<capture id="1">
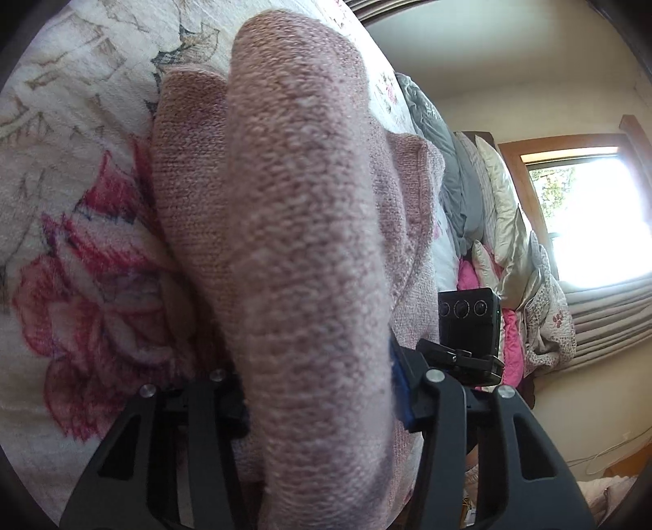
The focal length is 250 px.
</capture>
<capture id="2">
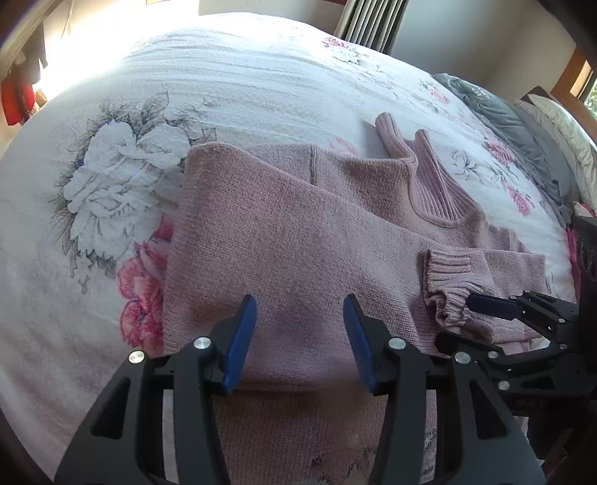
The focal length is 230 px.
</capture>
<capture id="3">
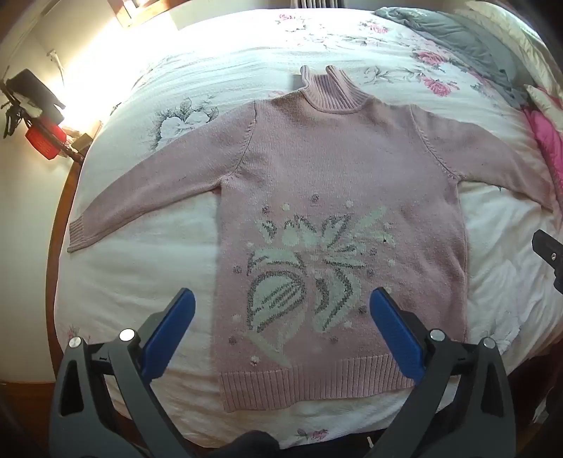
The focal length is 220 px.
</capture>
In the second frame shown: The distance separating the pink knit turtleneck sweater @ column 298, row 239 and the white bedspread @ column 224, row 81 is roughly 24.4cm.
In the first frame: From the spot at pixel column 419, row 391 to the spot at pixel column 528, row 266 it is 111.1cm.
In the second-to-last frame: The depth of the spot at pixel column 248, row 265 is 13.2cm.
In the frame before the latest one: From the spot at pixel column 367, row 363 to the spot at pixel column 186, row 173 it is 15.2cm.
